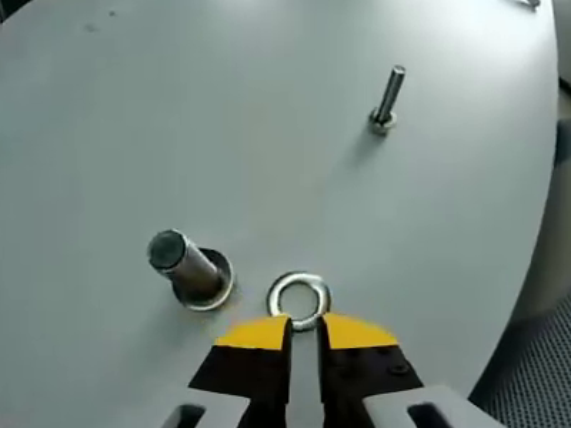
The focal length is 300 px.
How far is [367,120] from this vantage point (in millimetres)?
224

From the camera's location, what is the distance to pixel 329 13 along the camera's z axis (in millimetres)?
299

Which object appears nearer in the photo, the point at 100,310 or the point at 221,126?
the point at 100,310

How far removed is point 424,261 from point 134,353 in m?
0.190

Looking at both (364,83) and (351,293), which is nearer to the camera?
(351,293)

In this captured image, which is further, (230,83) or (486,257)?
(230,83)

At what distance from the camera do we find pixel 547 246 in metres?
0.182

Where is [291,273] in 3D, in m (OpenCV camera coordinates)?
(0.004, 0.035, 0.176)

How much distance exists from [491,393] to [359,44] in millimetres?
331

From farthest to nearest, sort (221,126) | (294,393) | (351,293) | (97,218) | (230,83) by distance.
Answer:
(230,83), (221,126), (97,218), (351,293), (294,393)

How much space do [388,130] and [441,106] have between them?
0.235ft

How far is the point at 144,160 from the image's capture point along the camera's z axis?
0.213 meters

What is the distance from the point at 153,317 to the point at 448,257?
0.627ft

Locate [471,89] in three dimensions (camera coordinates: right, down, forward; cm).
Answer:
(18.9, -12.3, 24.5)

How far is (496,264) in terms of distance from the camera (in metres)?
0.173

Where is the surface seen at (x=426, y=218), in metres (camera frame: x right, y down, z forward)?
(0.095, 0.005, 0.190)

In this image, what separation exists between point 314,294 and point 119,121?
21.7 centimetres

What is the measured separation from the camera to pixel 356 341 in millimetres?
86

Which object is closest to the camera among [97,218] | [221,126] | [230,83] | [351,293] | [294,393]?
[294,393]

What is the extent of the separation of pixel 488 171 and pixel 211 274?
0.218 m

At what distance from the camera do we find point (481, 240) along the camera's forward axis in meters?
0.181

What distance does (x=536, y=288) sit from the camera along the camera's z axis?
0.168 meters

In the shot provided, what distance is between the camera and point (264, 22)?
0.955 feet
